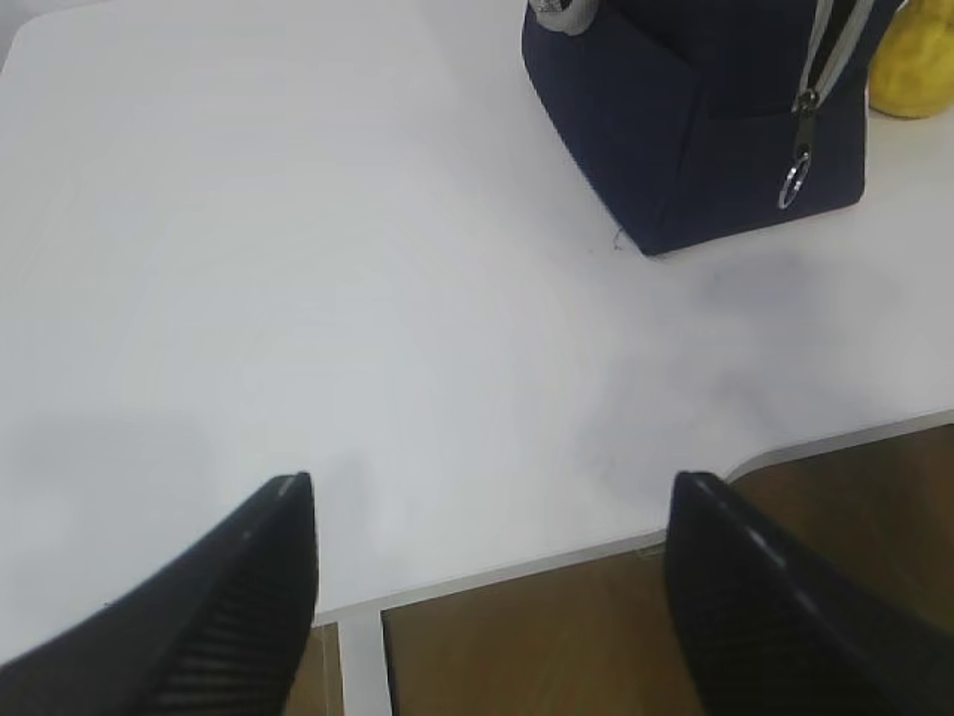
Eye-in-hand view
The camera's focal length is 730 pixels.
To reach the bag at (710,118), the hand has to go right.
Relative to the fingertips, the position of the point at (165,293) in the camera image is higher.
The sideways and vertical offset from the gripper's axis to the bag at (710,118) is 11 cm to the right and 4 cm up.
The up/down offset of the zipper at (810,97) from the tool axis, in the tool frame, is 5 cm up.
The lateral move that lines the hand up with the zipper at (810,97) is 15 cm to the right.
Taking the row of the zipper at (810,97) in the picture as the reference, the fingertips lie below it.
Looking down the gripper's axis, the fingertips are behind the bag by 26 cm.
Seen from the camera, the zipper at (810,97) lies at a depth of 34 cm.
